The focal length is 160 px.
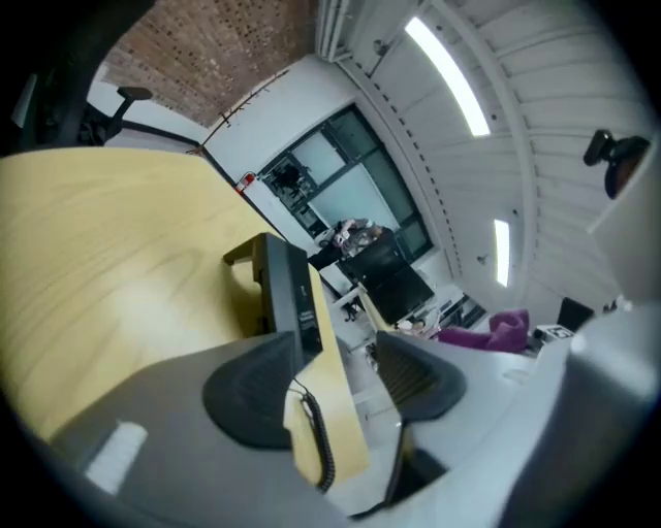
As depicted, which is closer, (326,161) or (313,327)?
(313,327)

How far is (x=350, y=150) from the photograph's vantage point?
7.712 ft

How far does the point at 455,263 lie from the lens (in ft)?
10.503

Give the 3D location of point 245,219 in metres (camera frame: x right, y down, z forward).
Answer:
(-0.240, -0.112, 0.389)

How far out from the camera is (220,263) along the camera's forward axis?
213mm

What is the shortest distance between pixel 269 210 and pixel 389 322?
2257 millimetres

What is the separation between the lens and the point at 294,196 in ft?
8.221

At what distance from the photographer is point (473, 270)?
2.714 metres

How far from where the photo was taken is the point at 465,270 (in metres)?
3.037

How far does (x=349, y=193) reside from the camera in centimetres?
265.0

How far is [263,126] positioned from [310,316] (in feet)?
8.950

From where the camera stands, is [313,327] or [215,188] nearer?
[313,327]

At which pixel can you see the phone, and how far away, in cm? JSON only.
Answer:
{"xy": [290, 288], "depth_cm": 20.7}

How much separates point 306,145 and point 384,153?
1409 millimetres

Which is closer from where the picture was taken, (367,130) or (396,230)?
(367,130)

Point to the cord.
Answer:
(319, 444)

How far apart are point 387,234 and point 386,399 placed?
71.04 inches

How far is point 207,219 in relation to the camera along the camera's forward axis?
24.2 centimetres

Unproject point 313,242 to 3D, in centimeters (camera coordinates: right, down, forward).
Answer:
(-33.2, -29.5, 270.2)
